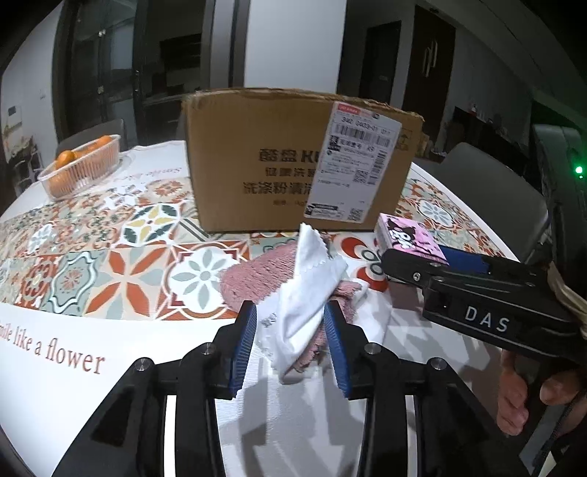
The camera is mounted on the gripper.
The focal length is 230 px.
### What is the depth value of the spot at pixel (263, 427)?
Approximately 11.0cm

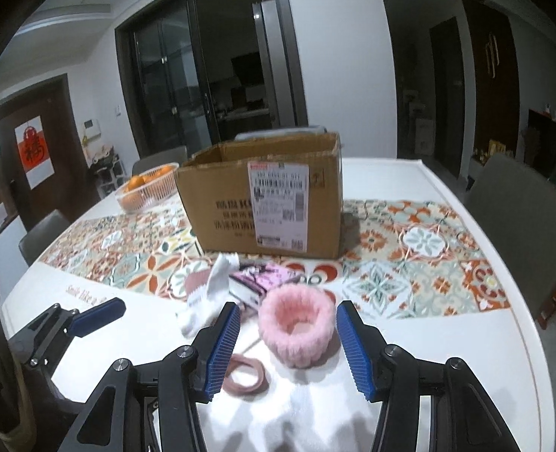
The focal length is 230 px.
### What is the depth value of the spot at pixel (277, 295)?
Approximately 21.3cm

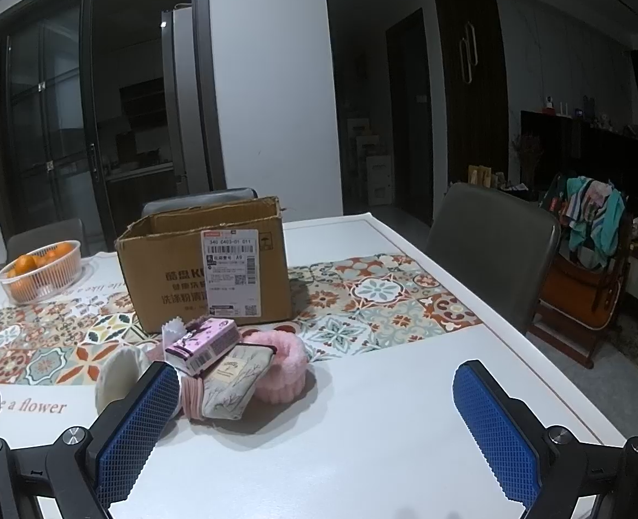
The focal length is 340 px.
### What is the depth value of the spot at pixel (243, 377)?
Approximately 27.6cm

